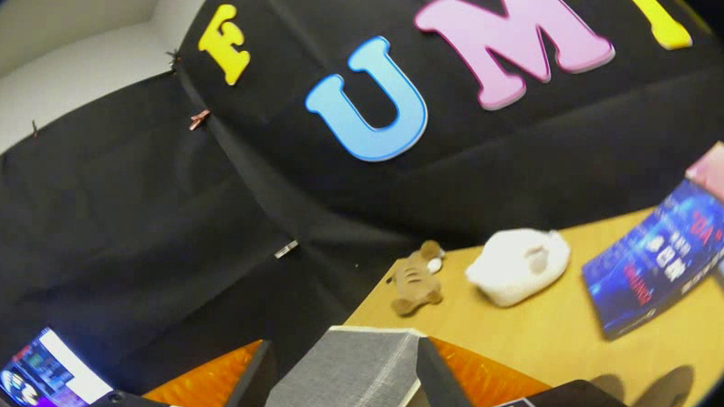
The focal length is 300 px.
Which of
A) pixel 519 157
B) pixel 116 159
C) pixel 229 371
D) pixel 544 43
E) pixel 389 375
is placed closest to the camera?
pixel 229 371

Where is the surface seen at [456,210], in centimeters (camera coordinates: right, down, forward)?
(26.1, 2.0, 80.0)

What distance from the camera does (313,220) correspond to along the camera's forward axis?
3.774 feet

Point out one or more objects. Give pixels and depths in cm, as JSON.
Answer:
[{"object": "wooden table", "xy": [574, 339], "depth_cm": 31.8}, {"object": "white shoe", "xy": [519, 267], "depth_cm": 44.6}]

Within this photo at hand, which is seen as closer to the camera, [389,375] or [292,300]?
[389,375]

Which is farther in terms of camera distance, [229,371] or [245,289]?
[245,289]

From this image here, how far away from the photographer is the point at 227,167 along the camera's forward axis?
1.156m

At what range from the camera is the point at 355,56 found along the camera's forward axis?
69.3 centimetres

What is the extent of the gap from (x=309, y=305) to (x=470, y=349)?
77.9cm

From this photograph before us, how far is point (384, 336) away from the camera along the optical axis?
375 mm

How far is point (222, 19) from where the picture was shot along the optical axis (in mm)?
831

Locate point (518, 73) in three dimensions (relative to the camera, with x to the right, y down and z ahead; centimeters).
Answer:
(33.0, -31.9, 51.2)

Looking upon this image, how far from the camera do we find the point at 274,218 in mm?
1175

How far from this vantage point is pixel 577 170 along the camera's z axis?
544mm

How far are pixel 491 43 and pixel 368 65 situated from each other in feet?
1.037

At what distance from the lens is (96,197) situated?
0.788 meters

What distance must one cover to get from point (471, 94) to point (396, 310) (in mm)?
598

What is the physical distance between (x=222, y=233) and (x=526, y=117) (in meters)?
1.065
